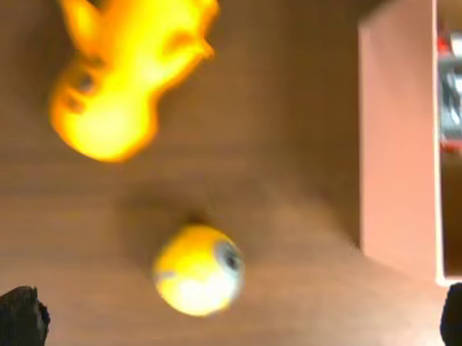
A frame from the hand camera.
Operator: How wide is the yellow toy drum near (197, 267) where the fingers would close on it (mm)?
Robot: Best guess: 54 millimetres.
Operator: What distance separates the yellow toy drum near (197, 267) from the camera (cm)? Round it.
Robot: About 26 centimetres.
